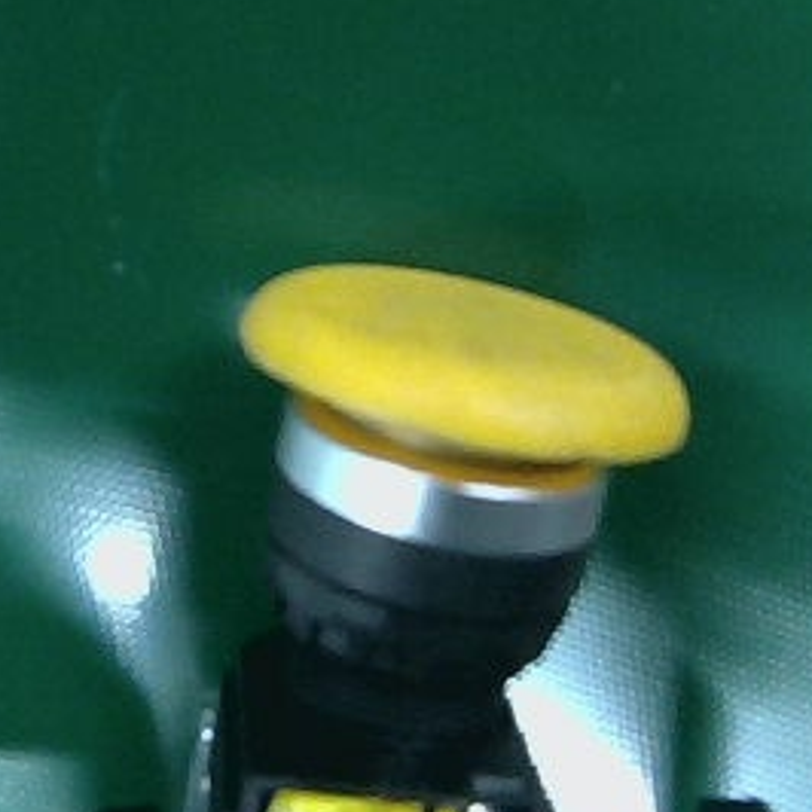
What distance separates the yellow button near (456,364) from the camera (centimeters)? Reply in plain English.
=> The z-distance from the camera to the yellow button near (456,364) is 11.4 cm.
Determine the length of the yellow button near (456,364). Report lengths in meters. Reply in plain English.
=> At full length, the yellow button near (456,364) measures close to 0.040 m.
